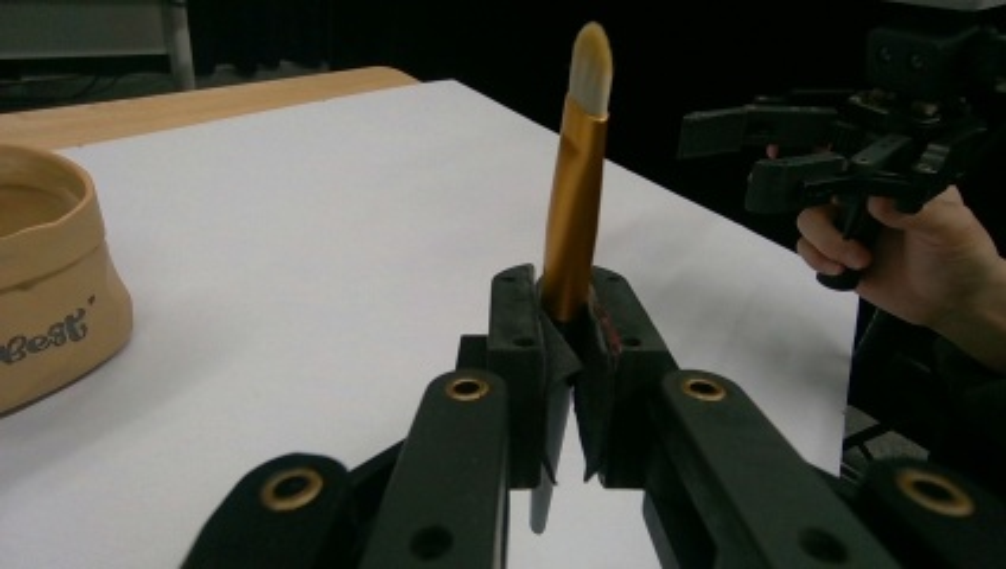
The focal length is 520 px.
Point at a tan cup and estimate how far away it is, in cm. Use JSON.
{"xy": [65, 295], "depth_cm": 19.1}
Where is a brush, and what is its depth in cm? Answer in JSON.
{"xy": [575, 207], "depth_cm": 9.0}
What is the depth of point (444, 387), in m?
0.073
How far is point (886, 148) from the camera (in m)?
0.241
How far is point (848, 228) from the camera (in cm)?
29.8
